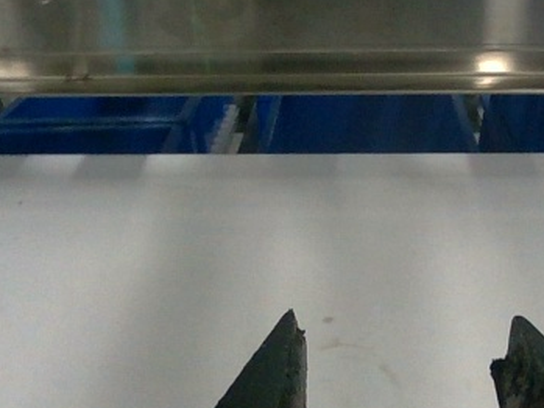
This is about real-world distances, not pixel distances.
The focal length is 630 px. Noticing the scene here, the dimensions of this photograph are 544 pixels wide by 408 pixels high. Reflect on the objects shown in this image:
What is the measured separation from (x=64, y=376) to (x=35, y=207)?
0.172 metres

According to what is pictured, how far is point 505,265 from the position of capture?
414 millimetres

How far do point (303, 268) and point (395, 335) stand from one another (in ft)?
0.274

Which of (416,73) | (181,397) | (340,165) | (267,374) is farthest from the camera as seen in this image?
(340,165)

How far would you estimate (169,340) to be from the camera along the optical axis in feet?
1.309

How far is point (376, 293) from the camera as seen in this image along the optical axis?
40.8cm

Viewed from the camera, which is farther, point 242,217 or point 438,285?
point 242,217

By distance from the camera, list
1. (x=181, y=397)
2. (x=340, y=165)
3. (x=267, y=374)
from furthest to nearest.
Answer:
(x=340, y=165), (x=181, y=397), (x=267, y=374)

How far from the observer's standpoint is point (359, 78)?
1.431ft

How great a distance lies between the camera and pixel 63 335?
412 millimetres

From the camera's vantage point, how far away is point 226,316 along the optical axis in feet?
1.338

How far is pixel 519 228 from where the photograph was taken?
44.0 centimetres

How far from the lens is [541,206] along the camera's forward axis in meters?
0.455

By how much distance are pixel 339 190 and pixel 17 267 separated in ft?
0.784

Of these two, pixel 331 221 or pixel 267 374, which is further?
pixel 331 221

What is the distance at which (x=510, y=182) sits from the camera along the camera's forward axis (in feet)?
1.566

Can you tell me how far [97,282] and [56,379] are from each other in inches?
2.99

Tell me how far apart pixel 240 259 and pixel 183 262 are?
0.040m

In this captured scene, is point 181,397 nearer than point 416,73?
Yes

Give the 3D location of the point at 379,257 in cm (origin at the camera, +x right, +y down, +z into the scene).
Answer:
(7.6, 3.8, 43.3)

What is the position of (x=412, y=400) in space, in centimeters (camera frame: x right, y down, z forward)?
(7.9, 11.1, 34.5)

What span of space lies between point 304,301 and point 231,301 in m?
0.048

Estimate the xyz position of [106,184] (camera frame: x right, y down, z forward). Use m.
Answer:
(-0.133, -0.016, 0.528)
